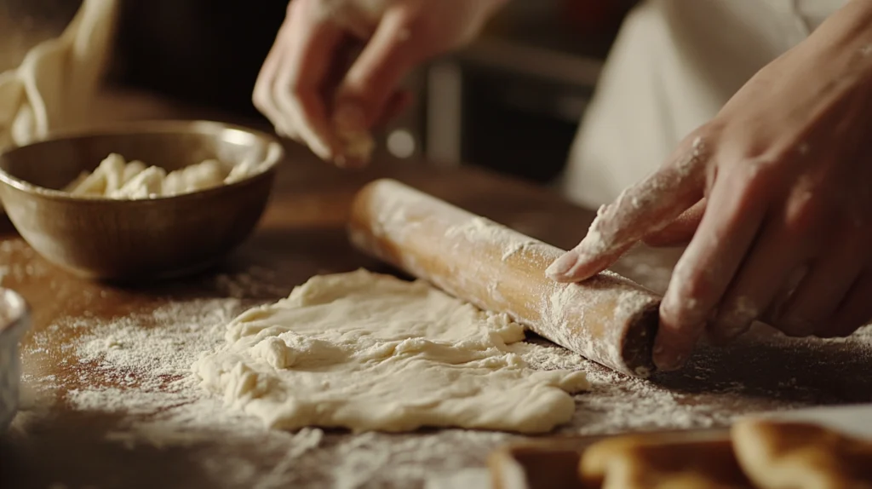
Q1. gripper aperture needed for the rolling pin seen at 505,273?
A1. I'd say 40 mm.

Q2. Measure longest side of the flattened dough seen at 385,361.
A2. Best guess, 170 mm.

